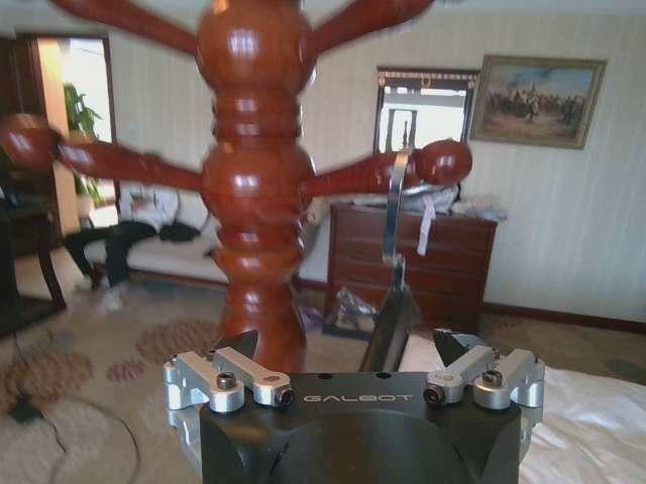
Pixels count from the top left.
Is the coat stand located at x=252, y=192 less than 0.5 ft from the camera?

No

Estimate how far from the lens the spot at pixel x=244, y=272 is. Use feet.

Approx. 1.0 ft

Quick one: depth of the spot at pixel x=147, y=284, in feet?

Approx. 11.4 ft

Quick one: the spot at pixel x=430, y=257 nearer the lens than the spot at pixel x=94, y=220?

Yes

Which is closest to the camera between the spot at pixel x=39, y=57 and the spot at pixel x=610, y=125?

The spot at pixel x=610, y=125

